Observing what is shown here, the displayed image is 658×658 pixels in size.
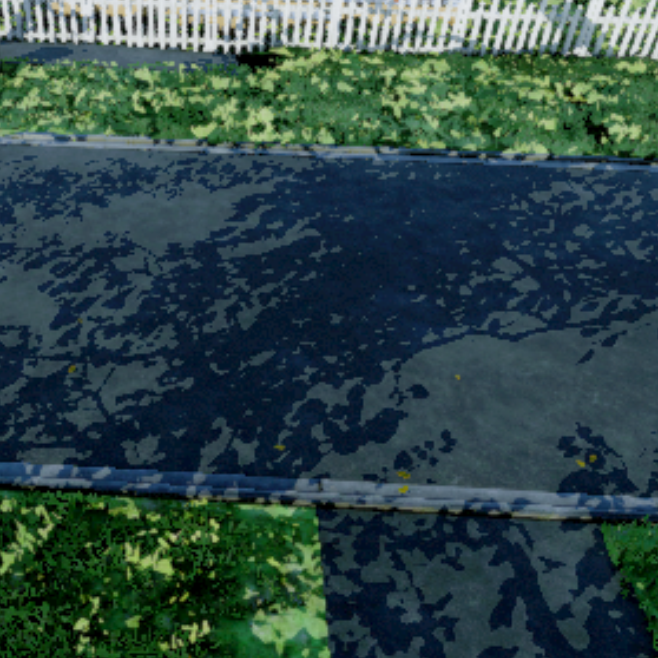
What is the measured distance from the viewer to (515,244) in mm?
10163

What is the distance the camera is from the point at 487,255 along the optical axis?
985 centimetres

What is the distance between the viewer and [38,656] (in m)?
4.39

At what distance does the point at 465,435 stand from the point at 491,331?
1.75 metres

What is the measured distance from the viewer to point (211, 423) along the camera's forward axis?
6.75m

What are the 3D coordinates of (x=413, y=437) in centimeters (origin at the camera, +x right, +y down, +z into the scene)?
(73, 102, 697)

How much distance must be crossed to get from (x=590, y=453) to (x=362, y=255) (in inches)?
144

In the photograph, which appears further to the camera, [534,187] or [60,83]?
[60,83]

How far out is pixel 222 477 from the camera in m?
6.24

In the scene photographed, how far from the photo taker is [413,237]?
10052 millimetres

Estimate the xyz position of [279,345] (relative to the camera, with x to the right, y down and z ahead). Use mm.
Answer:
(-541, 207, 7851)

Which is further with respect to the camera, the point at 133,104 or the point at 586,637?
the point at 133,104

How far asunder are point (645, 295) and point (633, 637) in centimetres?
490

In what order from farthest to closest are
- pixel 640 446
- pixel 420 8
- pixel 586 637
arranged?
pixel 420 8 > pixel 640 446 > pixel 586 637

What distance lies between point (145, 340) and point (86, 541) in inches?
105

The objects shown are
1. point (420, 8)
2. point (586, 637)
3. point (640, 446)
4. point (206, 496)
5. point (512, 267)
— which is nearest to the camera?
point (586, 637)

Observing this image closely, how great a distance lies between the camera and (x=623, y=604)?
5.68 metres

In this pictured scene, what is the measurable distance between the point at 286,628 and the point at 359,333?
379 cm

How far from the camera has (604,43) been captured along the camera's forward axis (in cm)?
1641

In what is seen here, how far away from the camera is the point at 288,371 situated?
752cm

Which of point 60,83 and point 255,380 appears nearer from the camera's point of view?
point 255,380

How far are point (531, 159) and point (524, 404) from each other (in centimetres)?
587

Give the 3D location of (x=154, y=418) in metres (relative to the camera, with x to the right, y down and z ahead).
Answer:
(-1.60, 0.82, 6.69)
